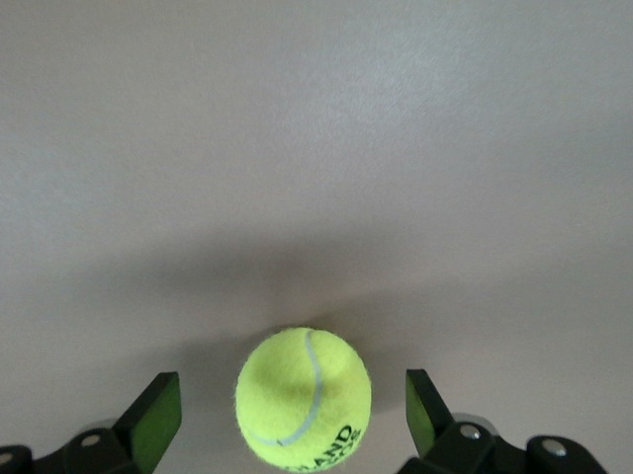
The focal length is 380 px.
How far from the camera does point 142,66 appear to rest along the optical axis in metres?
0.192

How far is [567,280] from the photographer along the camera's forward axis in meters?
0.208

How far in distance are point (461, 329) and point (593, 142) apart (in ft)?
0.392

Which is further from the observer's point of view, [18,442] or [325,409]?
[18,442]

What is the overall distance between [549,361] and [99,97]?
0.930 ft

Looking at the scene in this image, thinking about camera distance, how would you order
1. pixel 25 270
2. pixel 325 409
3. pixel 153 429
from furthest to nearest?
pixel 25 270 > pixel 325 409 > pixel 153 429

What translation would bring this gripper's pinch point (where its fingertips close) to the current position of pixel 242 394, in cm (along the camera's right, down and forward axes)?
(-2.4, 1.2, 1.1)

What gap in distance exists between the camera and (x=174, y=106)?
195 millimetres

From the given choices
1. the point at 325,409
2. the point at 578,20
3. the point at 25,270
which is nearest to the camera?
the point at 325,409

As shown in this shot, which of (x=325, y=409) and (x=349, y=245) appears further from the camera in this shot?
(x=349, y=245)

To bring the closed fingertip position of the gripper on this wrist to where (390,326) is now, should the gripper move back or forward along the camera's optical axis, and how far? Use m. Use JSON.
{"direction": "forward", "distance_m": 0.050}

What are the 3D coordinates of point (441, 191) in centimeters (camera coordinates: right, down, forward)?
(6.4, -2.5, 20.1)

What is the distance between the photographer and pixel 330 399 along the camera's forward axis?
16.1cm

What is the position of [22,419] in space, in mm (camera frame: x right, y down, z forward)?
(-175, 107, 224)

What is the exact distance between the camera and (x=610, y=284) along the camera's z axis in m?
0.208

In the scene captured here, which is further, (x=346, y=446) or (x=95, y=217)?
(x=95, y=217)

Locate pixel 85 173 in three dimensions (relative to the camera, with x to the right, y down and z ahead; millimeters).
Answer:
(-123, -35, 201)

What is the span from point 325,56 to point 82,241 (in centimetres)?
16.2

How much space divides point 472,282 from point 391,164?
0.079 meters

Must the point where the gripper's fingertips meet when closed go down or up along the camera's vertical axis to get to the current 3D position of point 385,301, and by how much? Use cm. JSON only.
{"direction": "up", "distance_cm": 2.5}

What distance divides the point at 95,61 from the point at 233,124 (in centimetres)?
7.6

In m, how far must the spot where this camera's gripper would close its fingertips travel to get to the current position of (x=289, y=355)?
0.012

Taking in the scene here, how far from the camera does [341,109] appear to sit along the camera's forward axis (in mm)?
194

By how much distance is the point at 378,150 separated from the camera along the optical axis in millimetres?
198

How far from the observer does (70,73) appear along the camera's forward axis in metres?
0.193

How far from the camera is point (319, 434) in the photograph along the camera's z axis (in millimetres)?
158
